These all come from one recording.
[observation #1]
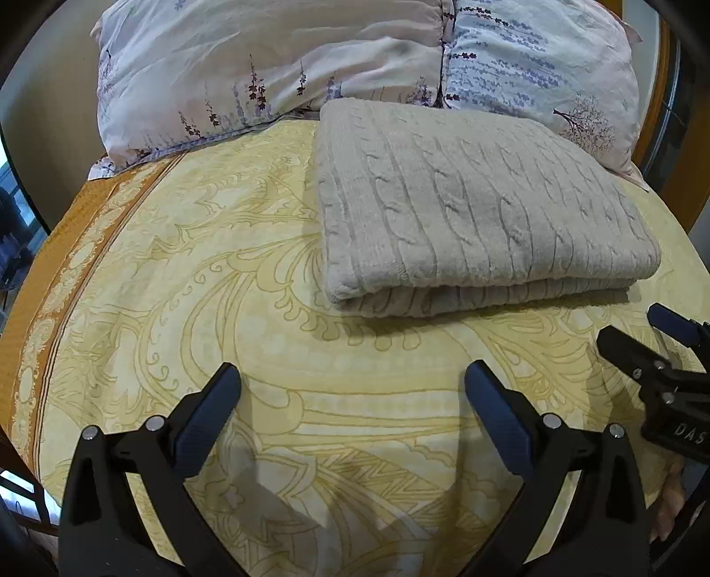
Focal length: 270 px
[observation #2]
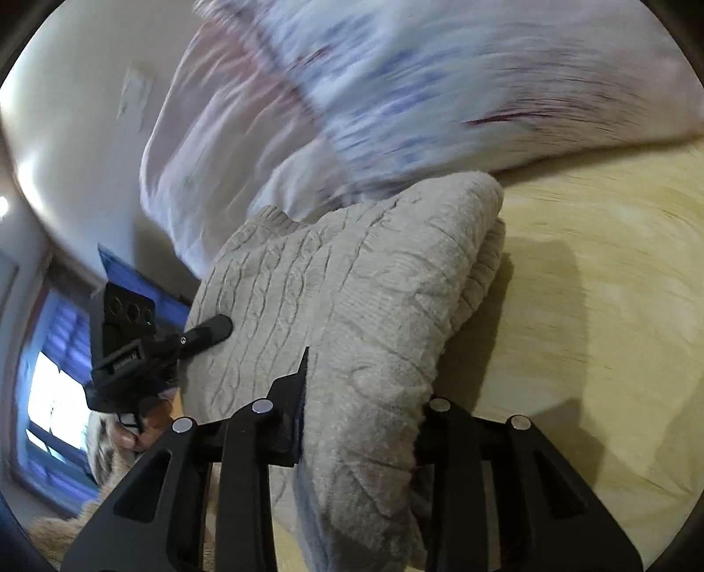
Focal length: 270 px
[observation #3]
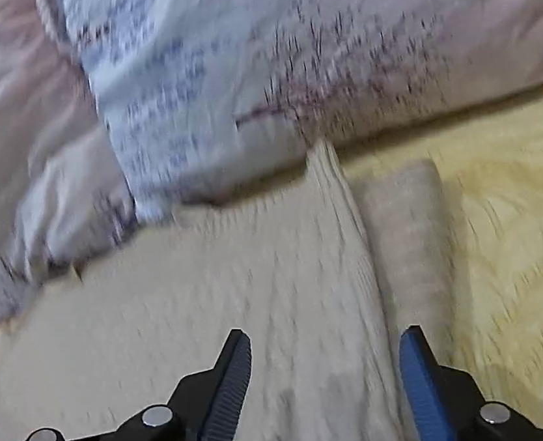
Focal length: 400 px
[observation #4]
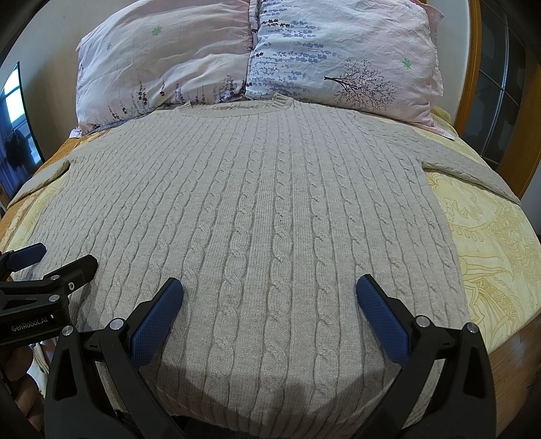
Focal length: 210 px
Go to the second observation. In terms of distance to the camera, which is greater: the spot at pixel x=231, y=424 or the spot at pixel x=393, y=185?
the spot at pixel x=393, y=185
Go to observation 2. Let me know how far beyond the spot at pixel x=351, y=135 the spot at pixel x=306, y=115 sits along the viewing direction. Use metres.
roughly 0.041 m
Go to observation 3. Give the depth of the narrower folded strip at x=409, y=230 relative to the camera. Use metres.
roughly 0.173 m
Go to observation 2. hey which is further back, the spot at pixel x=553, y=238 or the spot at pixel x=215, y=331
the spot at pixel x=215, y=331
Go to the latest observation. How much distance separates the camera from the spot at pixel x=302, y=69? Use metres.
roughly 0.303 m
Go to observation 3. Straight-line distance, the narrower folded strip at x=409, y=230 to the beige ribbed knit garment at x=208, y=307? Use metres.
roughly 0.132 m
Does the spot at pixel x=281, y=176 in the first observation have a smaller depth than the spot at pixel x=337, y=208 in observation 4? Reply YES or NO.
NO
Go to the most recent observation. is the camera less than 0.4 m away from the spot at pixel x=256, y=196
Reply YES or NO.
YES
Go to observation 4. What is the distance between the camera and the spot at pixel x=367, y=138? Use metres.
roughly 0.239 m
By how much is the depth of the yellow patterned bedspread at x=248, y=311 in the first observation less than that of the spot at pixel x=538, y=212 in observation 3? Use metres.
0.030 m
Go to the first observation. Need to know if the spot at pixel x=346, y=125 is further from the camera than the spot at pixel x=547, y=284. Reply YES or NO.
YES
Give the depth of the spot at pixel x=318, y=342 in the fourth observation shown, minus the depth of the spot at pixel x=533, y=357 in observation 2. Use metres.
-0.020 m
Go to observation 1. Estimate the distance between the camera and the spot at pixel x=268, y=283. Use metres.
roughly 0.138 m
